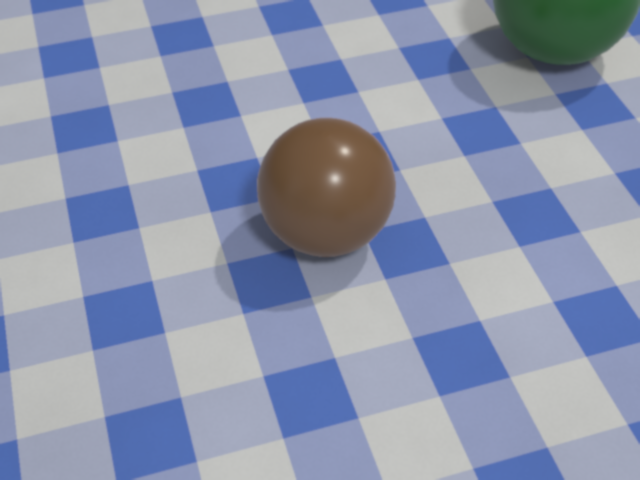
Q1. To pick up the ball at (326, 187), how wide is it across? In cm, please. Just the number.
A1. 3.8

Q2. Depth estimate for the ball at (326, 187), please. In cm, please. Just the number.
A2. 26.1

